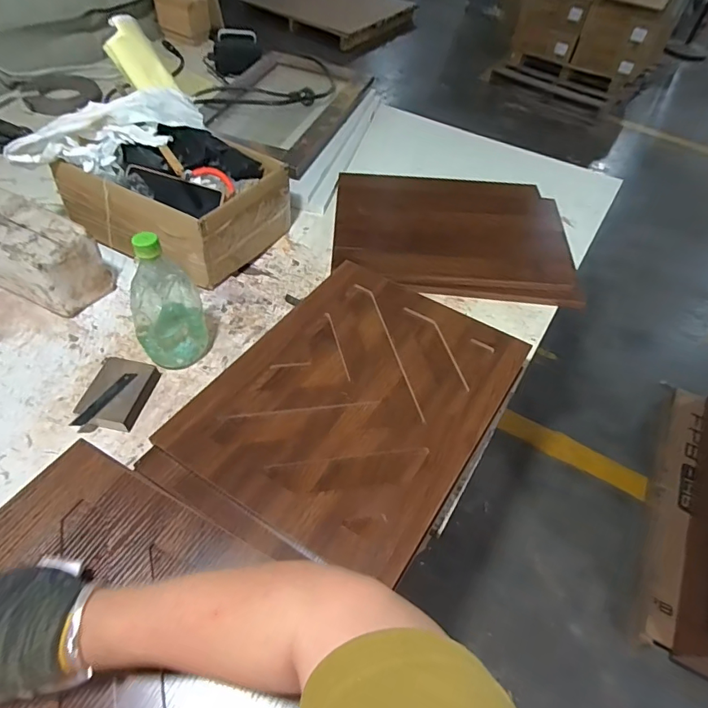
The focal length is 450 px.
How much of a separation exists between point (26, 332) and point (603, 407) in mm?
2058

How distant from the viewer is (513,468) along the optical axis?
5.545ft

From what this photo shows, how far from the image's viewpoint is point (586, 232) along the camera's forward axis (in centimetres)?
100.1

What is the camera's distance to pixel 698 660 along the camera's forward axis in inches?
42.61

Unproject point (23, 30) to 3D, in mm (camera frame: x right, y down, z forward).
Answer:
(-815, -778, 1236)

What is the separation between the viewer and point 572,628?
46.53 inches

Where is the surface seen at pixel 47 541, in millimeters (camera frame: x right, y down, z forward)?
(-293, 183, 409)

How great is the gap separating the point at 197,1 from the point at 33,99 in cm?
59.6

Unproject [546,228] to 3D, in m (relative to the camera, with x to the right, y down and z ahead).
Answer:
(0.393, -0.244, 0.966)

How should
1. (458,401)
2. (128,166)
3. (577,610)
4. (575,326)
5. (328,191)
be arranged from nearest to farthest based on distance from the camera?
(458,401), (128,166), (328,191), (577,610), (575,326)

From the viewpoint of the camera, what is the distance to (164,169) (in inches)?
30.57

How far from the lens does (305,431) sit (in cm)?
55.7

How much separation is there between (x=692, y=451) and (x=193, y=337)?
5.718ft

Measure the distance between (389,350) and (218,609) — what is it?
451 millimetres

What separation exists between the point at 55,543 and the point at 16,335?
0.429 meters

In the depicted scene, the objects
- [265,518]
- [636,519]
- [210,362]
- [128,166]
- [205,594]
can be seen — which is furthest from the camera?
[636,519]

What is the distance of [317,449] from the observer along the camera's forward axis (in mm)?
539

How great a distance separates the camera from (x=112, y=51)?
0.782 metres

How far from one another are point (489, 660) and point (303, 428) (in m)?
1.060

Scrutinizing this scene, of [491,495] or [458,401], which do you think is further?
[491,495]

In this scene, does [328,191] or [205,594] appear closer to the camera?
[205,594]

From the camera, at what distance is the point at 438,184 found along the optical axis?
1.074 m

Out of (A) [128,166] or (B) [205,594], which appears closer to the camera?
(B) [205,594]
